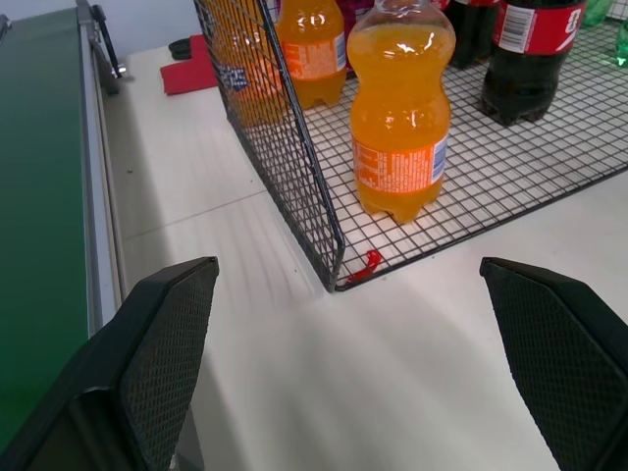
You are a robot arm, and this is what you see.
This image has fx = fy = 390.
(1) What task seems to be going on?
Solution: The gripper seems to be approaching drink bottles on a wire rack, perhaps to pick one up.
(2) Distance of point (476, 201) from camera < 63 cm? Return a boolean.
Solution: True
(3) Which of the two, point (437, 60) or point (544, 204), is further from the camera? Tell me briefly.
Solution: Point (544, 204), it's more distant.
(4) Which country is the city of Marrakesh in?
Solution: Morocco
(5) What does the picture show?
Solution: A black two-fingered gripper is over a white surface, facing a dark wire rack that holds bottles of orange and dark drinks, with a green panel on the left.
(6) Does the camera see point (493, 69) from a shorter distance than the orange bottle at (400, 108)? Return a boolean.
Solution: False
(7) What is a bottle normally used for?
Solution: Holding drinks
